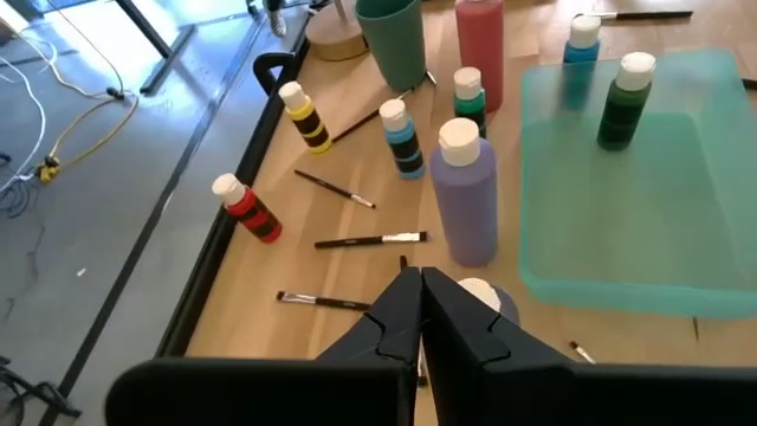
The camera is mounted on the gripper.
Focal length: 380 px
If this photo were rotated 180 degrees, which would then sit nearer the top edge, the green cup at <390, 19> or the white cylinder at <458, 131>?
The white cylinder
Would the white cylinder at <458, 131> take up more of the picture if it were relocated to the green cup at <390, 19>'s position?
No
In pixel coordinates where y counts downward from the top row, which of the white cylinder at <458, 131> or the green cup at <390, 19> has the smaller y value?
The green cup
